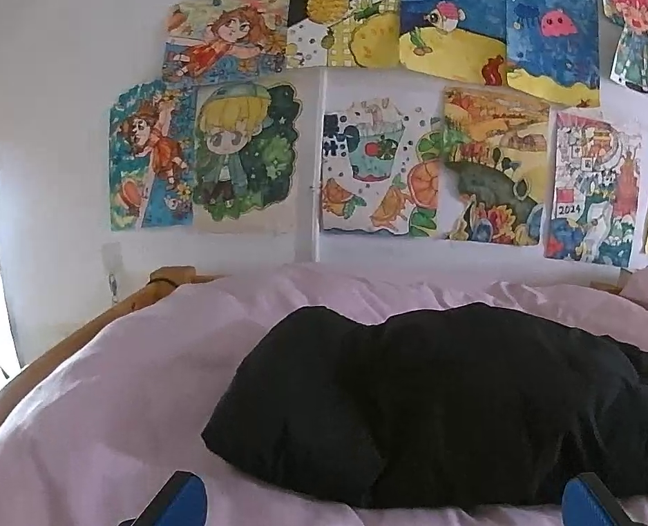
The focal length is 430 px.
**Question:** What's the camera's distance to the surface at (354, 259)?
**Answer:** Approximately 969 millimetres.

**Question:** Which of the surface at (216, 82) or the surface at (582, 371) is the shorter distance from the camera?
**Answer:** The surface at (582, 371) is the nearer one.

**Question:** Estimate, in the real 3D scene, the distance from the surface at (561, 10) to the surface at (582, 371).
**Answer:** I'd say 957 millimetres.

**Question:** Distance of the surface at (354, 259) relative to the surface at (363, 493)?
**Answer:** Roughly 730 millimetres in a straight line.

